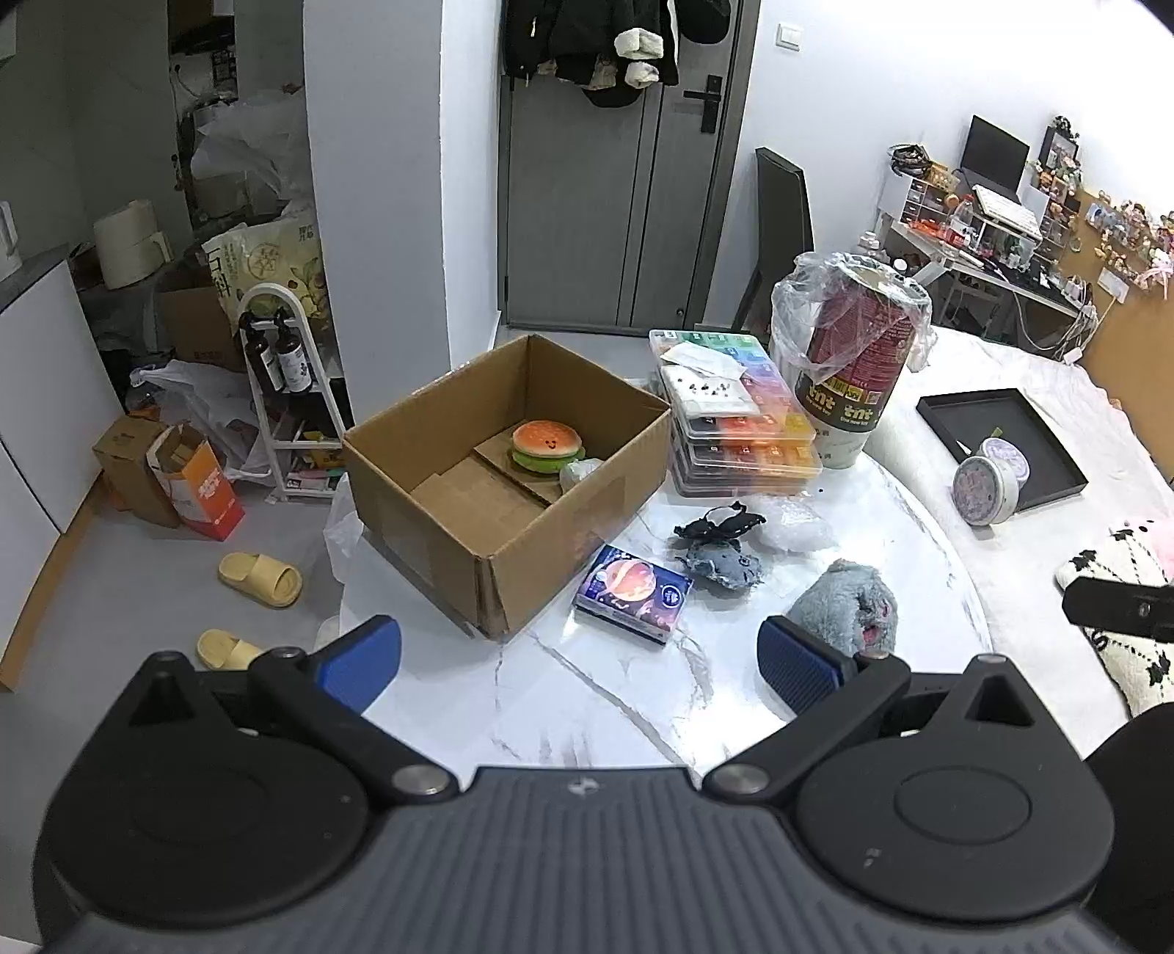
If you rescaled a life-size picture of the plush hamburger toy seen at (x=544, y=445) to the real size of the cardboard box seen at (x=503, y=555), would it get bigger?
yes

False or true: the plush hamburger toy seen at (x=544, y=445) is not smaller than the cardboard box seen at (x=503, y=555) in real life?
false

